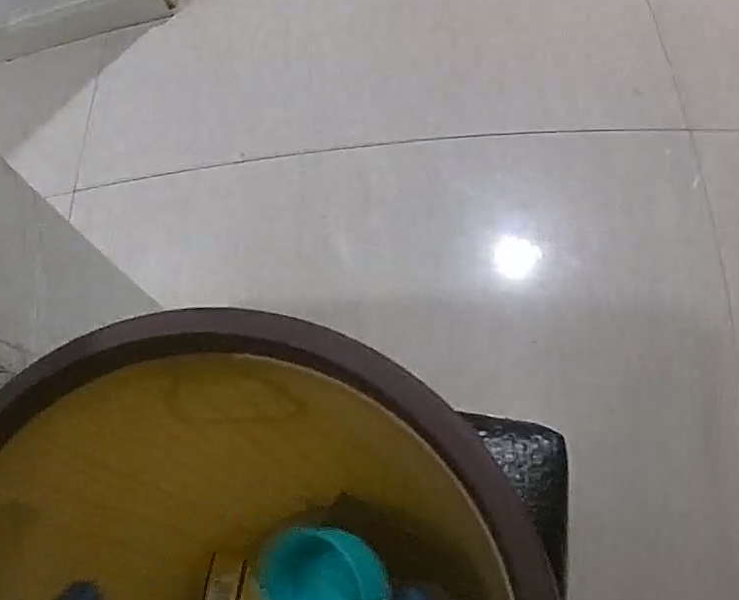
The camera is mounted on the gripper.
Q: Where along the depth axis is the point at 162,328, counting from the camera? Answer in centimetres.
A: About 24.2 centimetres.
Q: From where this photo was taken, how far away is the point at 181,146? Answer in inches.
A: Maybe 37.0 inches.
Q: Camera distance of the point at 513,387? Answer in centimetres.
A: It's about 73.8 centimetres away.
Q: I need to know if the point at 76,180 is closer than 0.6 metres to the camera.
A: no
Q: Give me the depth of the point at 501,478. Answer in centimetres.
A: Close to 20.1 centimetres.
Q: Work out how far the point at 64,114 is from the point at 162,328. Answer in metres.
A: Roughly 0.911 metres.
